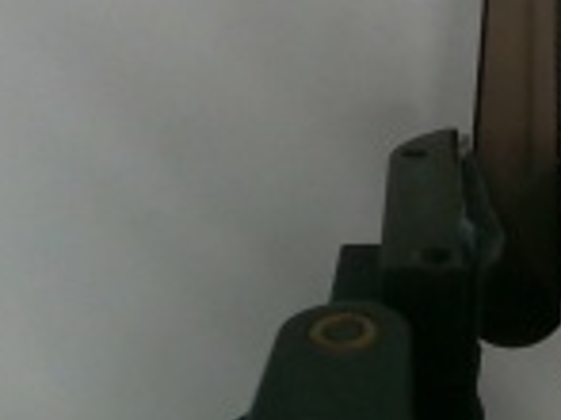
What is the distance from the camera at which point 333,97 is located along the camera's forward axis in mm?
128

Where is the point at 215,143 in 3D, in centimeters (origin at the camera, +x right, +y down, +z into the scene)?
(-1.0, -1.1, 13.5)

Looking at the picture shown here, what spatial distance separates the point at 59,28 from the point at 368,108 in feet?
0.165

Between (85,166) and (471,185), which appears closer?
(471,185)

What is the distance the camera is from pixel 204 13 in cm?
13.0

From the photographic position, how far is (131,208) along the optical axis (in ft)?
0.464

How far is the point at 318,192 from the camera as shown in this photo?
0.433 ft

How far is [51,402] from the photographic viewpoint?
0.507 feet

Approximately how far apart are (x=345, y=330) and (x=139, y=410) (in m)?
0.086

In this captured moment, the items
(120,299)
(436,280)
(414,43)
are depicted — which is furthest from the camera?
(120,299)

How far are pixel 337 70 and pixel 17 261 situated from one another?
0.063m

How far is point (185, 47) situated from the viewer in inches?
5.20

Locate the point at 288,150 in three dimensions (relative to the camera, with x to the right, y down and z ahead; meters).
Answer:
(0.002, -0.009, 0.132)

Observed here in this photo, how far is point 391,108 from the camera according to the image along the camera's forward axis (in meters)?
0.126

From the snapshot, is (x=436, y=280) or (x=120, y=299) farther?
(x=120, y=299)

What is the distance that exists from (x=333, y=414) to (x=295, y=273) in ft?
0.246

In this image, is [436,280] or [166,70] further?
[166,70]

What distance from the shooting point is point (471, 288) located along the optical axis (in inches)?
2.95

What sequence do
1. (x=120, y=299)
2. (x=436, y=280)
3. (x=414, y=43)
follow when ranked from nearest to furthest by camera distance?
(x=436, y=280), (x=414, y=43), (x=120, y=299)

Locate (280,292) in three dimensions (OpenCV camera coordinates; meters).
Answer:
(0.001, 0.013, 0.138)

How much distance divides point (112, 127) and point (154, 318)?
1.27 inches

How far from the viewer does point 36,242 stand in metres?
0.148
